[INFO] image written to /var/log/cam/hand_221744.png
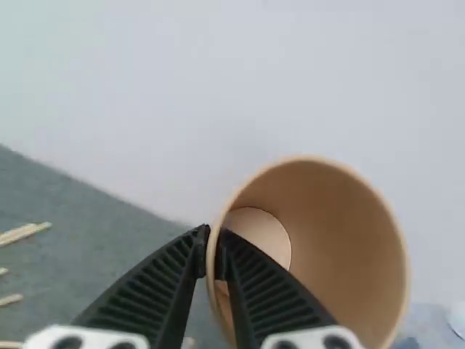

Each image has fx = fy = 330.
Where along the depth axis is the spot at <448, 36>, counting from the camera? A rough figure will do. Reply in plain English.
40 cm.
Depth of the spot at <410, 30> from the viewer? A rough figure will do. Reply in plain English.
Estimated at 40 cm.
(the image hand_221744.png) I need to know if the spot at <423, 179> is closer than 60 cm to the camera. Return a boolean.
True
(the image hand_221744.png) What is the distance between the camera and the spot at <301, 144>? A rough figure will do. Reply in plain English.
Roughly 48 cm.
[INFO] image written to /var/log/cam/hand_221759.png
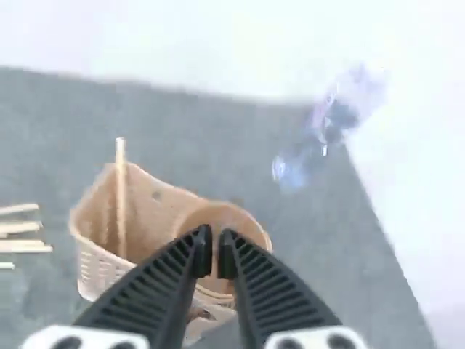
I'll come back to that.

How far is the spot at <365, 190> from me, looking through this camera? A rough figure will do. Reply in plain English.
It's roughly 58 cm from the lens.
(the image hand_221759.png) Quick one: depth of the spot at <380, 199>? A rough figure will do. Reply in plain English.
Depth: 61 cm.
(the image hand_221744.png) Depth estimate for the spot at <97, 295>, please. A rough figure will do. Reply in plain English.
The depth is 40 cm.
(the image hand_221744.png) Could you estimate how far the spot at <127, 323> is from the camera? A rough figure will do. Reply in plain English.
That's 8 cm.
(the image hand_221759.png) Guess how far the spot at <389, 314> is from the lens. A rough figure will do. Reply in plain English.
It's roughly 46 cm from the lens.
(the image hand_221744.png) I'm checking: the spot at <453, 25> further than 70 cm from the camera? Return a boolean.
False
